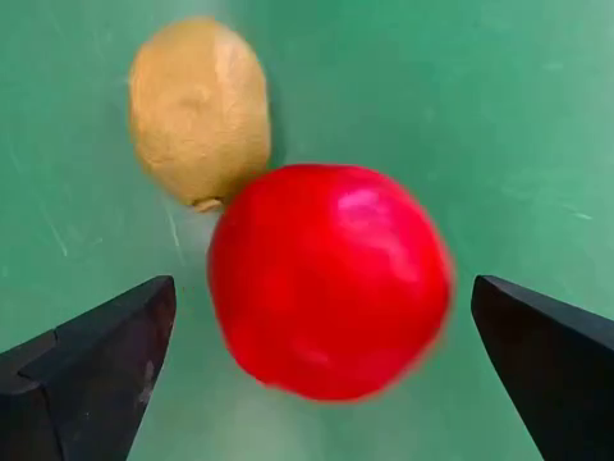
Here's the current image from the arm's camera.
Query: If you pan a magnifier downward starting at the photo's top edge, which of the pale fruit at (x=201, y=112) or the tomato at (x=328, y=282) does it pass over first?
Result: the pale fruit
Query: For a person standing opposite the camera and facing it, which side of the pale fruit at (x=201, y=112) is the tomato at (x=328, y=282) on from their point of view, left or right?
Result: left
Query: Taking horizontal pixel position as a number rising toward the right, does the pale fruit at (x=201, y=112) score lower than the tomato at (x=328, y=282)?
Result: yes
